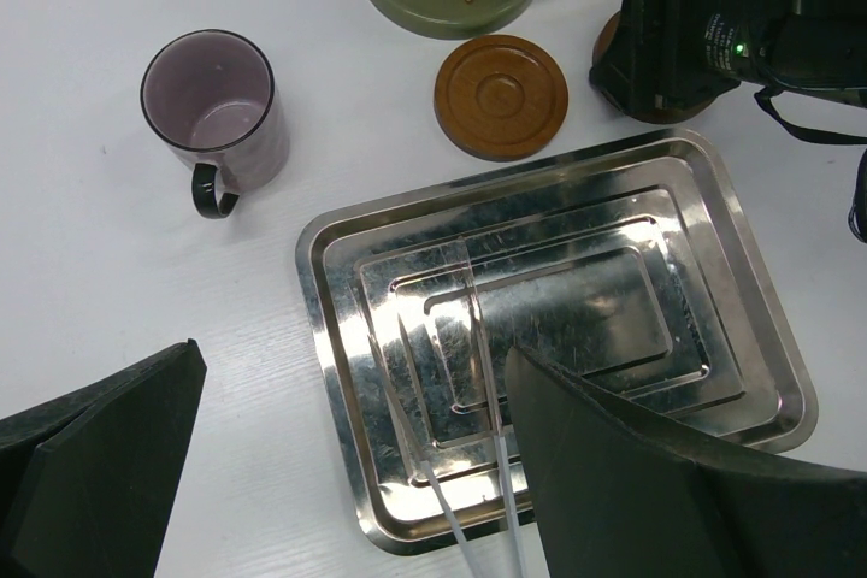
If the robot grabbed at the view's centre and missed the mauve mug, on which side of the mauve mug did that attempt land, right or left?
right

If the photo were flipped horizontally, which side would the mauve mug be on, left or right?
right

